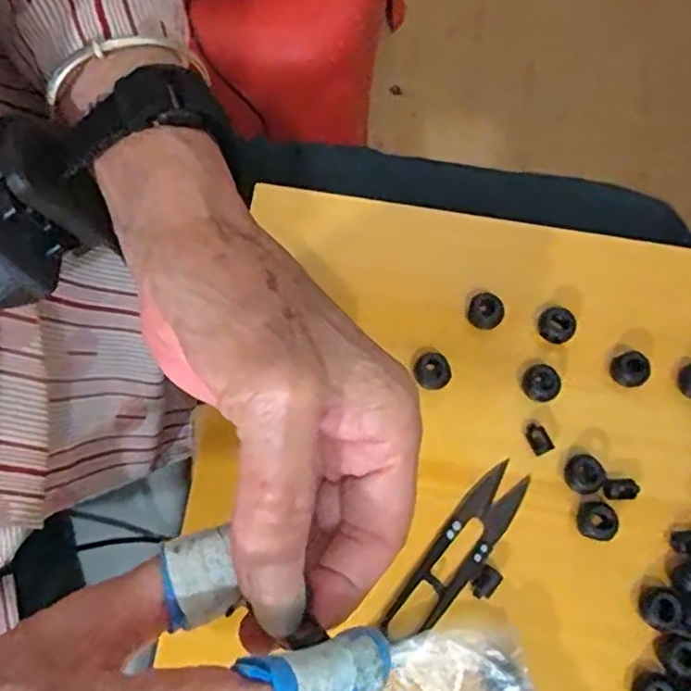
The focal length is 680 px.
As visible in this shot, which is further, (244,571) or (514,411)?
(514,411)

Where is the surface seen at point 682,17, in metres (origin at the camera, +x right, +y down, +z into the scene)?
(0.502, -0.489, 1.018)

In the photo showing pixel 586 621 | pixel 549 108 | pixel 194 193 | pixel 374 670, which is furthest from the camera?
pixel 549 108

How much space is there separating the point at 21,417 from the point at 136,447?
4.28 inches

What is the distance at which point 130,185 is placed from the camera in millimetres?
200

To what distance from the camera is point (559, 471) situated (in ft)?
1.042

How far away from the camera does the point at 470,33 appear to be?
1040 millimetres

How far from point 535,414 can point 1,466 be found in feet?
0.759

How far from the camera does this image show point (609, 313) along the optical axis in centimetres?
34.3

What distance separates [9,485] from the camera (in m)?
0.257

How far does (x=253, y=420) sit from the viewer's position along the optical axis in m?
0.164

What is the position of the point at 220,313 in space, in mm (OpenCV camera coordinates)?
(-31, -8, 170)

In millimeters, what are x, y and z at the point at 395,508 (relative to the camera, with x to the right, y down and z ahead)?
(14, 47, 195)

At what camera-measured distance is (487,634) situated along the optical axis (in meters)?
0.286

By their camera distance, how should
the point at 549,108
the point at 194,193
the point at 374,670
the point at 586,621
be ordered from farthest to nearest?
the point at 549,108 > the point at 586,621 > the point at 194,193 > the point at 374,670

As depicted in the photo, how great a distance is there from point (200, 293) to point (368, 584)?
0.309 ft

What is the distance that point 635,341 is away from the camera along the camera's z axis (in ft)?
1.116

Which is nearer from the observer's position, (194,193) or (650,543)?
(194,193)

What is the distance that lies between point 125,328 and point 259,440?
0.603 feet

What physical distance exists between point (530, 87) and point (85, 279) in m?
0.875

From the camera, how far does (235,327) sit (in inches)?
6.60

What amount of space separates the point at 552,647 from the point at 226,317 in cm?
22.7

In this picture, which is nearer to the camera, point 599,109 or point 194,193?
point 194,193
